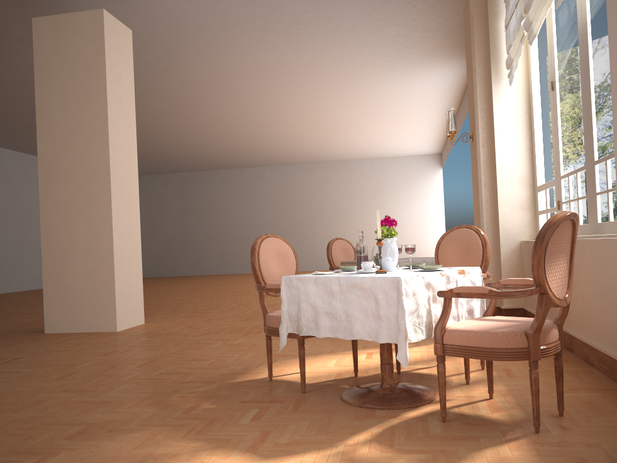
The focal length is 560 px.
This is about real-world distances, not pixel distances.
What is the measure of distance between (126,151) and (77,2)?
2047mm

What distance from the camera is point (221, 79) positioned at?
10.3 m

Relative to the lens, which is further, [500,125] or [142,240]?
[142,240]

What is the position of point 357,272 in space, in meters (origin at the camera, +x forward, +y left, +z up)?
(2.91, -0.26, -0.21)

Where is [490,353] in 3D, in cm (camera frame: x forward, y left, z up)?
(236, -77, -52)

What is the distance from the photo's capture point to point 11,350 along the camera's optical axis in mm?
5233

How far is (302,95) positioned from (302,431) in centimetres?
987

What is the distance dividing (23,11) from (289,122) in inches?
297

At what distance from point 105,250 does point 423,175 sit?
605 inches

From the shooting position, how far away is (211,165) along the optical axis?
20151 mm

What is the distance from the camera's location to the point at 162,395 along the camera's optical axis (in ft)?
10.7

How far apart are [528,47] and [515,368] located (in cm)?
342

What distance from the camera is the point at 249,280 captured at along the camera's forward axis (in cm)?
1602

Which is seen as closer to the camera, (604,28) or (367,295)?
(367,295)

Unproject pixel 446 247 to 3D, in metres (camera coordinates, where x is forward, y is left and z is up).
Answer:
(3.74, -0.93, -0.11)

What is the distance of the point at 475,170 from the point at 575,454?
428 centimetres

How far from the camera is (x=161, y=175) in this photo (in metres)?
21.8

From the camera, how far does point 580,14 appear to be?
12.7 feet

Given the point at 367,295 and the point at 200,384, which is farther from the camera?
the point at 200,384

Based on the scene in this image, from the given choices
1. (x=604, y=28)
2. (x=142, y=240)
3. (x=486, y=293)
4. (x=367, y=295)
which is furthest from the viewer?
(x=142, y=240)

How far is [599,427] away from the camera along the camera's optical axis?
236cm

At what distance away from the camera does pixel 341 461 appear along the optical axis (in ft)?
6.96

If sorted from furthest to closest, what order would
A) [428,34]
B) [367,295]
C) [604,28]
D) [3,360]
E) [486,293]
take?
1. [428,34]
2. [3,360]
3. [604,28]
4. [367,295]
5. [486,293]
